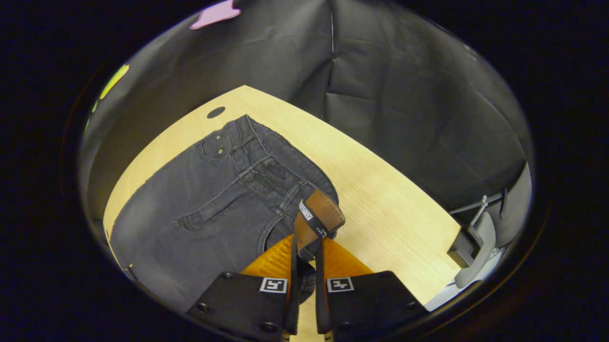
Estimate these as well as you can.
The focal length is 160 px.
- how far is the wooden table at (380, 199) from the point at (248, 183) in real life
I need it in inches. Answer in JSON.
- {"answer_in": 6.5}
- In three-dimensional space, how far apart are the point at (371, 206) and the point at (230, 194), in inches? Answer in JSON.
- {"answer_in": 6.8}
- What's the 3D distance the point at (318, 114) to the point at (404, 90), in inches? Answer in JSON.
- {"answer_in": 18.2}
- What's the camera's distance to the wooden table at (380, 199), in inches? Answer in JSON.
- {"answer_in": 6.3}
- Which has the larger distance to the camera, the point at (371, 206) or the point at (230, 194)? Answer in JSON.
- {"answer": "point at (230, 194)"}
